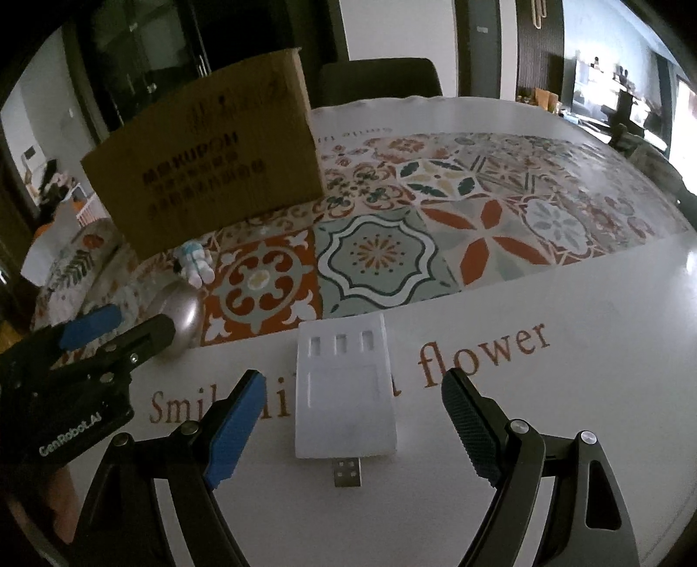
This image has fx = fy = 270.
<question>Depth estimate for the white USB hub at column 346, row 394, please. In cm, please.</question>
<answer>12.2</answer>
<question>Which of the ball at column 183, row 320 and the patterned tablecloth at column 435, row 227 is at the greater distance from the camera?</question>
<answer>patterned tablecloth</answer>
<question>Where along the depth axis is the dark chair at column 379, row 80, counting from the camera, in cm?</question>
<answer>59.6</answer>
